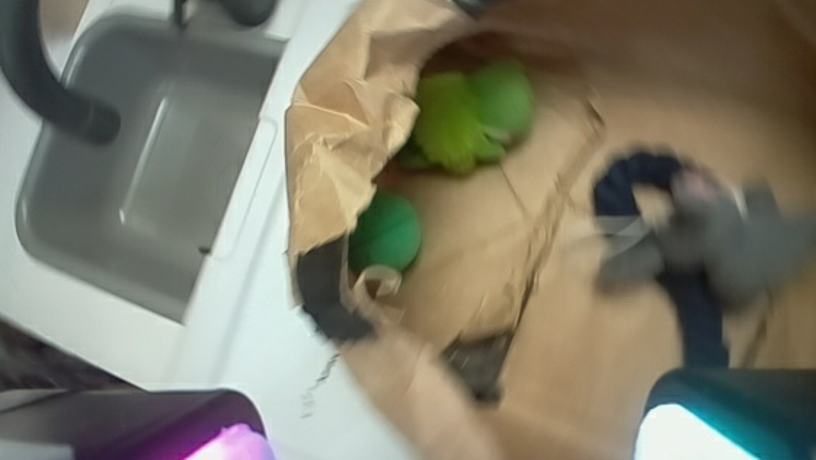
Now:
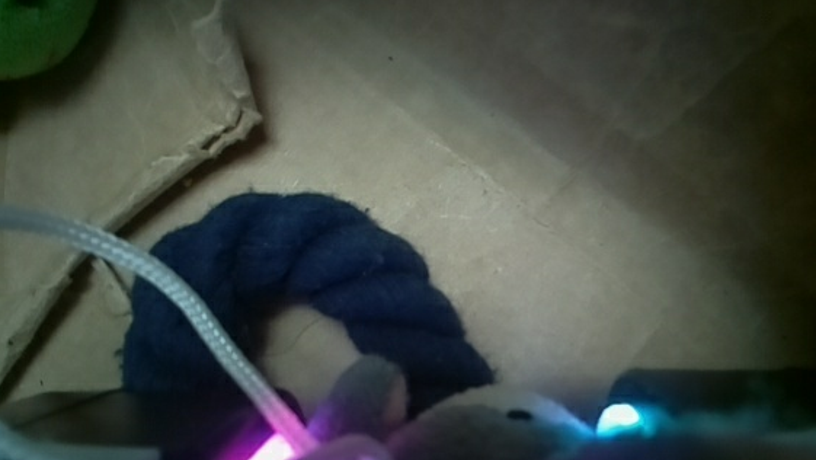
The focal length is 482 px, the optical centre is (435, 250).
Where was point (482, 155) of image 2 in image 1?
[680, 112]
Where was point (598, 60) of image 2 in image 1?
[713, 66]
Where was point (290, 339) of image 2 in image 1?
[642, 197]
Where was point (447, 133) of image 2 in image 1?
[665, 109]
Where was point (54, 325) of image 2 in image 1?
[555, 223]
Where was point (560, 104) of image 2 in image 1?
[703, 84]
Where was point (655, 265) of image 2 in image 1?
[756, 127]
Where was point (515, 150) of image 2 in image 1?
[691, 106]
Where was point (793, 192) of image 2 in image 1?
[793, 84]
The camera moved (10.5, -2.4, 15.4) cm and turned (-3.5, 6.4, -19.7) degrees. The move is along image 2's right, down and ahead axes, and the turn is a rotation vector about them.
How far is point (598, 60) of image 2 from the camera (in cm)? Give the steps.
Match in image 1: (713, 66)
Lens distortion: too large to triangulate
Estimated depth ≈ 7.7 cm
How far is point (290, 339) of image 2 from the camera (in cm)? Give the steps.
Match in image 1: (642, 197)
Lens distortion: small
With the camera's turn undone = (642, 197) rotated by (3.5, -6.4, 19.7) degrees = (593, 232)
Shift in x = 593 − 290 = 303 px
Pixels from centre = 593 − 435 = 158 px
Depth = (focal length × move right − pixels from centre × move ahead) ÷ shift = (482 × 10.5 − 158 × 15.4) ÷ 303 = (5061 − 2433.2) ÷ 303 = 2627.8 ÷ 303 = 8.7 cm
